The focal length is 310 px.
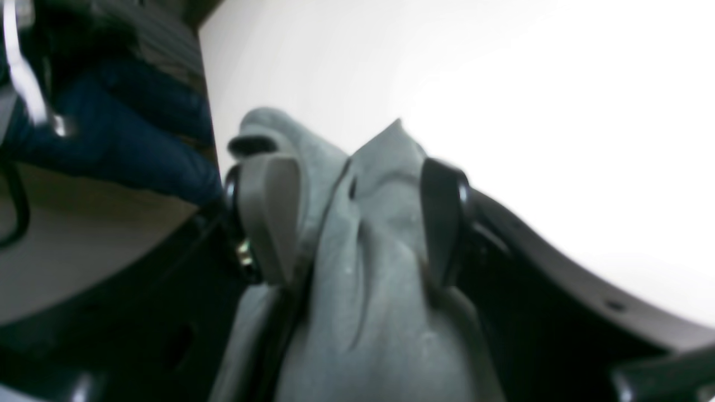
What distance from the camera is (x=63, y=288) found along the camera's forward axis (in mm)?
1036
